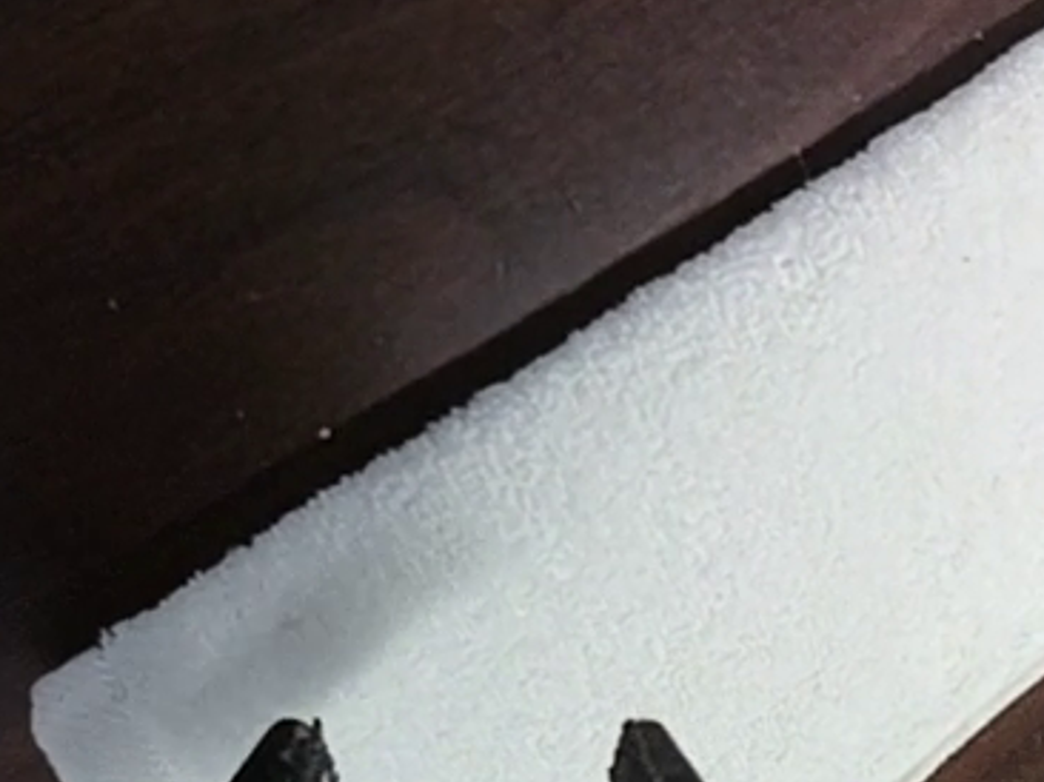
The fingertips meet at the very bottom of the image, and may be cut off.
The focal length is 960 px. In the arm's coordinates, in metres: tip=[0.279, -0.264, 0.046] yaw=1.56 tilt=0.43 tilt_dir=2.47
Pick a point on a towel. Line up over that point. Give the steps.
Towel: pixel (820, 498)
Spot straight below the gripper: (393, 625)
Error right in the picture ~ 0.071 m
Error up in the picture ~ 0.011 m
Picture right, in the arm's axes = (cos(yaw), sin(yaw)) = (cos(1.56), sin(1.56)) = (0.011, 1.000)
Picture up, in the arm's axes = (-sin(yaw), cos(yaw)) = (-1.000, 0.011)
Move = error right * picture right + error up * picture up = 0.071 * (0.011, 1.000) + 0.011 * (-1.000, 0.011) = (-0.010, 0.071) m
Target = tip + move = (0.279, -0.264) + (-0.010, 0.071) = (0.269, -0.193) m
Length of the move = sqrt((-0.010)**2 + 0.071**2) = 0.072 m
Lined up to begin with (within 0.02 m)? 0.072 >= 0.02, so no
